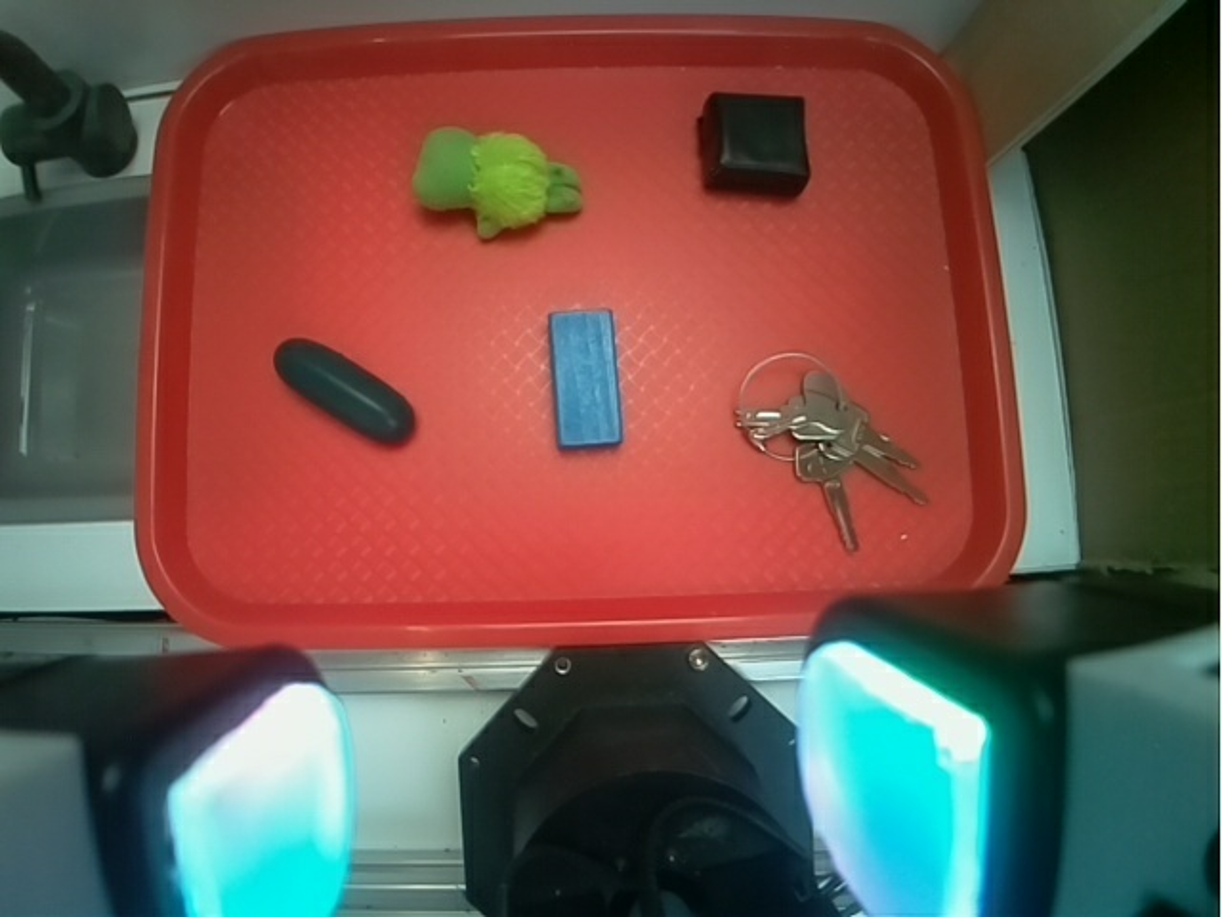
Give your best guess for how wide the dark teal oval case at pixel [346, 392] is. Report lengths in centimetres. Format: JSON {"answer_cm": 2.5}
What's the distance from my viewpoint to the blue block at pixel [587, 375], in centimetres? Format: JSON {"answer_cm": 28.7}
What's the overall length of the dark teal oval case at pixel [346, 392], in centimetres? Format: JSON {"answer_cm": 7.3}
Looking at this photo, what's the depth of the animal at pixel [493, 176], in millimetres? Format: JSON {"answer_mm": 279}
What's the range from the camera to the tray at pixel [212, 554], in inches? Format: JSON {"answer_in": 11.4}
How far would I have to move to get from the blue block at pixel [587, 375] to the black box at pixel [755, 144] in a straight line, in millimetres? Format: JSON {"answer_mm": 134}
